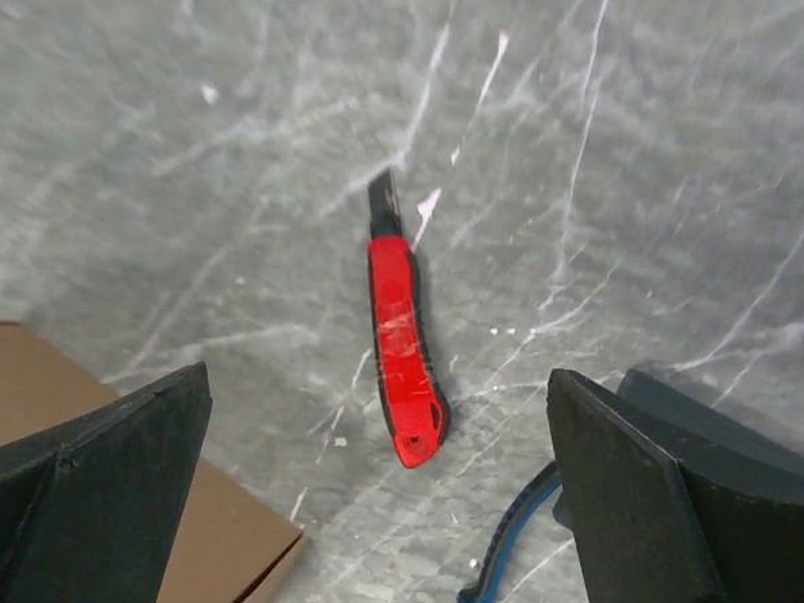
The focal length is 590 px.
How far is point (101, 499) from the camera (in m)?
0.10
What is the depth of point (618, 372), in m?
0.36
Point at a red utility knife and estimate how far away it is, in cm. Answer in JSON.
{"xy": [417, 409], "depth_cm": 35.2}
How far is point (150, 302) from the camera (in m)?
0.41
